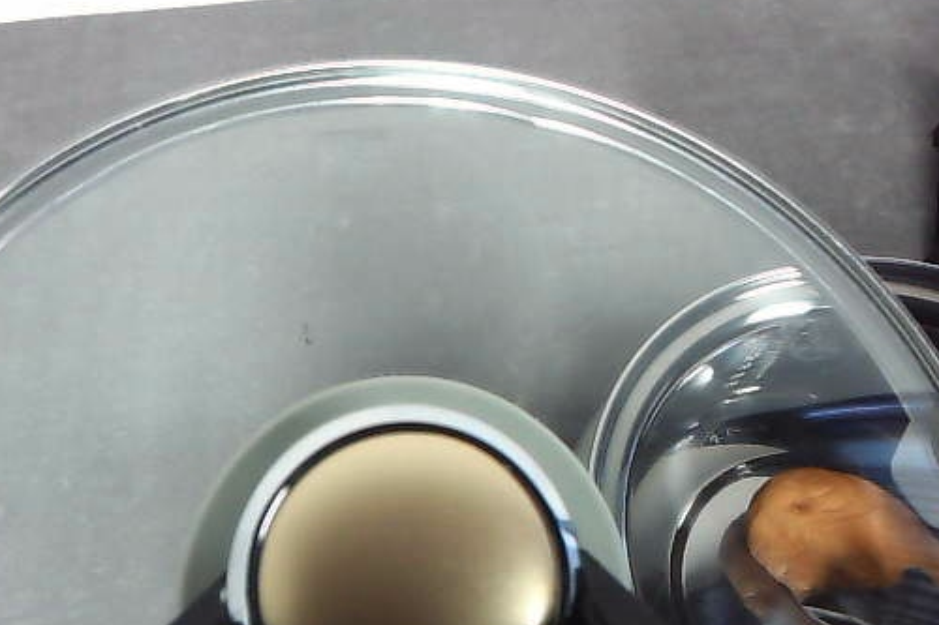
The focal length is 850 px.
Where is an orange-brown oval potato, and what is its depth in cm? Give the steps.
Location: (825, 528)
Edges: (857, 586), (860, 479)
Span in pixels = √((860 - 857)² + (586 - 479)²) = 107 px
True span ≈ 5.0 cm
Distance = focal length × true span / span in pixels = 850 × 5.0 / 107 = 39.7 cm
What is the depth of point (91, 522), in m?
0.461
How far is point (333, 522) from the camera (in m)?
0.106
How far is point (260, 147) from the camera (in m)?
0.583
